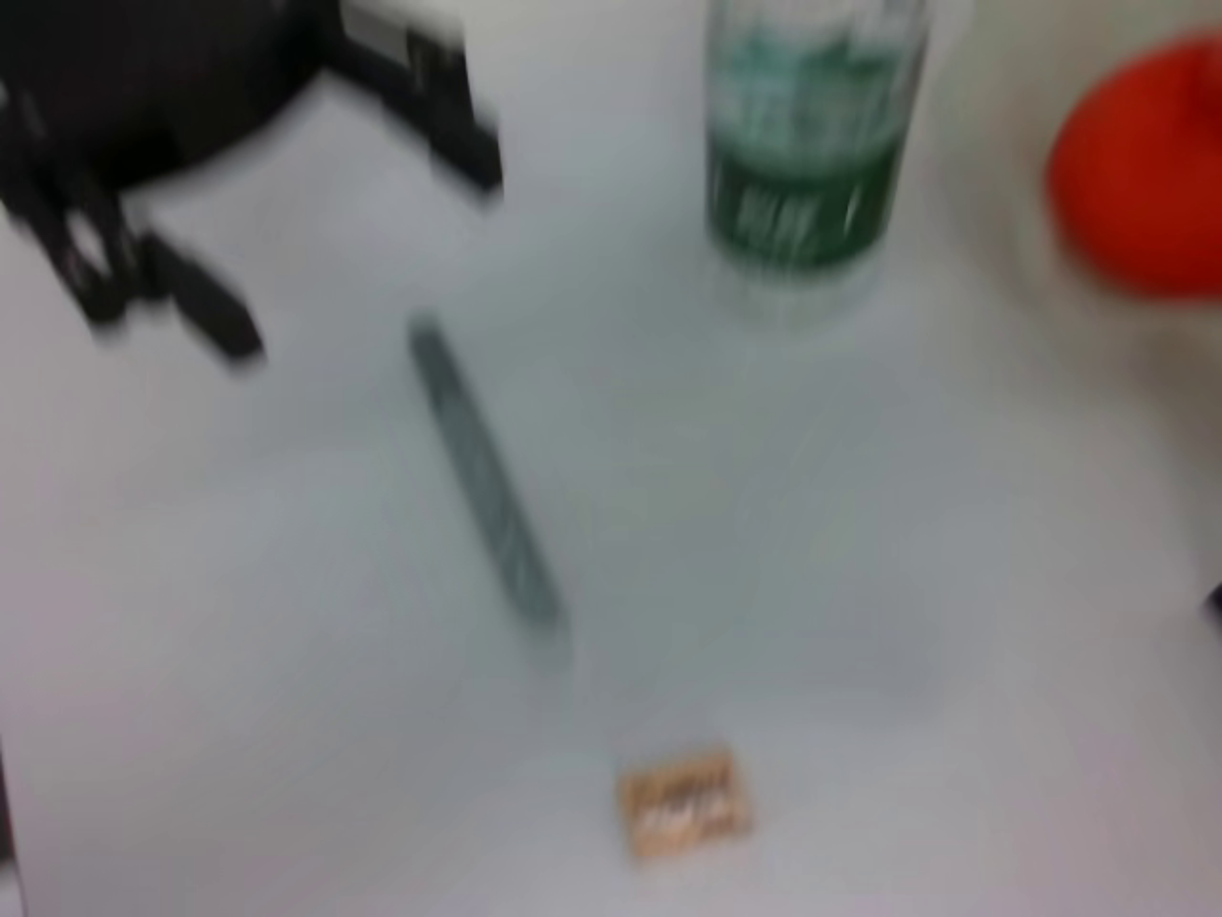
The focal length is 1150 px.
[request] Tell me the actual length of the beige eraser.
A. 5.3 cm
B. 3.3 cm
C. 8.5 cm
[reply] B
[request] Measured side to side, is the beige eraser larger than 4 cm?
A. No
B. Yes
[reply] A
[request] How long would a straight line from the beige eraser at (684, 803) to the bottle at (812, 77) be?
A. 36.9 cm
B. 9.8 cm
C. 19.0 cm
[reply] C
